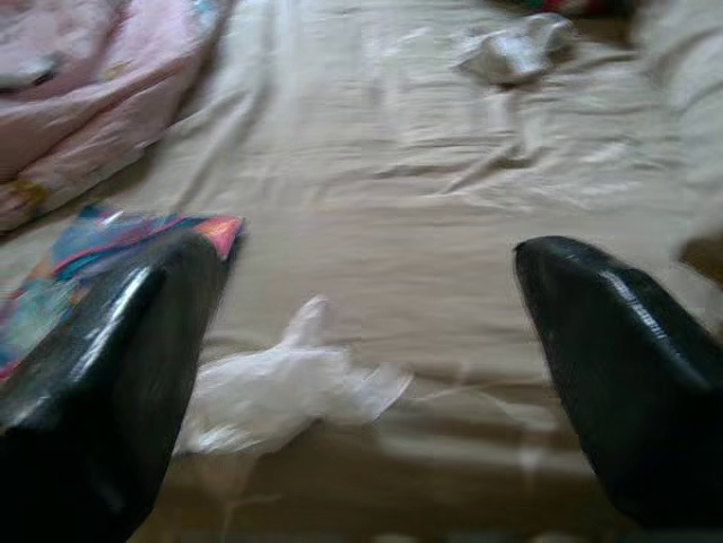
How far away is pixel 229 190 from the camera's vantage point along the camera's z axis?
1.530 ft

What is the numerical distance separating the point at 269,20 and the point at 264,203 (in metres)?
0.487

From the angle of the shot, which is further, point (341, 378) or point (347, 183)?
point (347, 183)

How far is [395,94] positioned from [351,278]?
337 mm

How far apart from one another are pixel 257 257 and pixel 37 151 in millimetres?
245

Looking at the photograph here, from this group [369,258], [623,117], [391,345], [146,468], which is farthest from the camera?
[623,117]

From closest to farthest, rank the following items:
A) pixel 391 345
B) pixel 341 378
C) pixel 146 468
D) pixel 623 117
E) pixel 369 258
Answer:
1. pixel 146 468
2. pixel 341 378
3. pixel 391 345
4. pixel 369 258
5. pixel 623 117

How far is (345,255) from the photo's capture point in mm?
405

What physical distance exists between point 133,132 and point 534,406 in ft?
1.527

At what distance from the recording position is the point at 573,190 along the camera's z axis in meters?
0.479

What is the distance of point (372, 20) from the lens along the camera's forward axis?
30.78 inches

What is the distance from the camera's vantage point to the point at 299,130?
0.549 metres

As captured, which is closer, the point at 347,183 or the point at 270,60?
the point at 347,183

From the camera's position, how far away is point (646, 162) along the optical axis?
0.514m

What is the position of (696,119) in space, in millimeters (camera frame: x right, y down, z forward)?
(352, -157, 480)

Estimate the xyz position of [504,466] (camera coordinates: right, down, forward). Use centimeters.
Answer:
(9.3, 13.1, 29.9)

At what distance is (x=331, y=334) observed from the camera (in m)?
0.345

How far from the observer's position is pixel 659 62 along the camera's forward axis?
614 millimetres

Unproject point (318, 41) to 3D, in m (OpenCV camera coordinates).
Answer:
(-0.072, -0.362, 0.726)

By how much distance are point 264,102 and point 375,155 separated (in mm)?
182

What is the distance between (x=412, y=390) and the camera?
31.5cm

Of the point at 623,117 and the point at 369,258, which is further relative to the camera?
the point at 623,117

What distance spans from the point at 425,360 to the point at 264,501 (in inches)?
5.52
